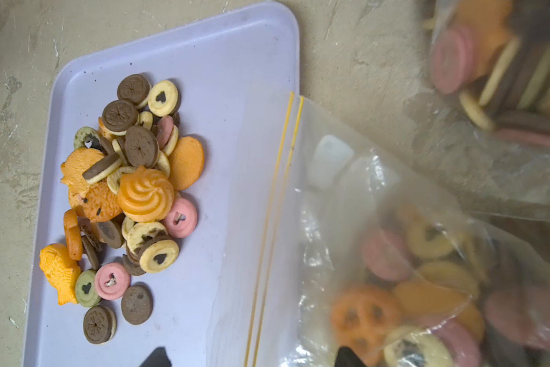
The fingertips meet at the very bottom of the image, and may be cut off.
Query: How far must I push the gripper forward so the fingertips line up with the lilac tray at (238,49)? A rough figure will do. Say it as you would aloud.
Result: eight inches
Query: how much do we translate the arm in the plane perpendicular to the gripper's axis to target the lilac tray
A rough figure will do. Say it as you would aloud.
Result: left zero inches, up four inches
Query: Is 3.5 inches more than the distance from the fingertips to the bag at (528,52)? Answer yes or no.
Result: no
